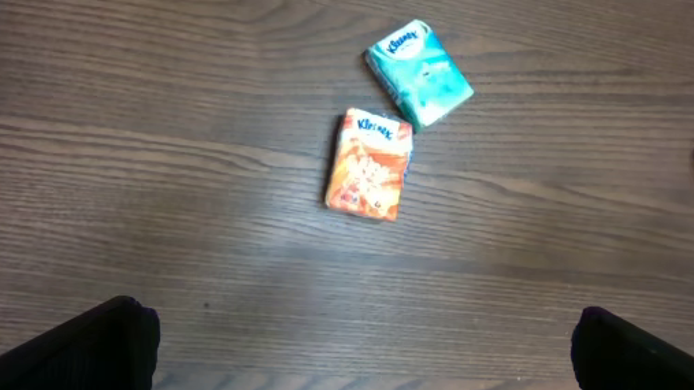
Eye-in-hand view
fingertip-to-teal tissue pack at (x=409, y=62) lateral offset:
Right by 36 millimetres
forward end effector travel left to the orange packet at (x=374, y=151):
221 millimetres
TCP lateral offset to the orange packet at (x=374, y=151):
Right by 9 millimetres
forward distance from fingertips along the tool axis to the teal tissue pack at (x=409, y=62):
268 millimetres
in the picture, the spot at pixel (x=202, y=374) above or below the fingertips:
Below
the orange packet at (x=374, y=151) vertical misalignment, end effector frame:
Down by 57 millimetres
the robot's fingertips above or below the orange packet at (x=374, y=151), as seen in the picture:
Below
